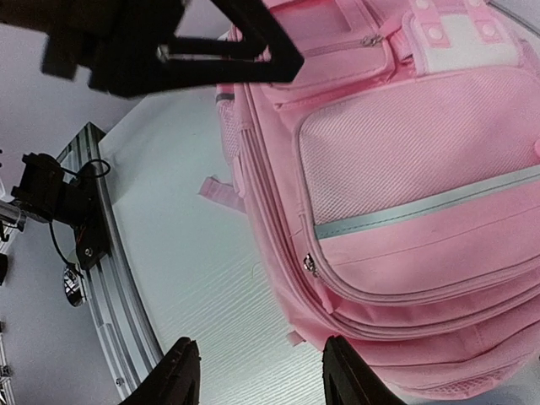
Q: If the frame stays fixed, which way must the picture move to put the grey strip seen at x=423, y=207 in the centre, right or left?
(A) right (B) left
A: B
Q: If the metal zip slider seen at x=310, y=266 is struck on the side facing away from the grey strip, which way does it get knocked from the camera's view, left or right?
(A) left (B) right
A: B
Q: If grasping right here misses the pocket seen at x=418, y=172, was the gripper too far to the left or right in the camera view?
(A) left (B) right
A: A
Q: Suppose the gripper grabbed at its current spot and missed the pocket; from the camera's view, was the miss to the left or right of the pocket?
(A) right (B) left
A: B
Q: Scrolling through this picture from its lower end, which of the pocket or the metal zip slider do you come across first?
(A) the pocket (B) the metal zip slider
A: B
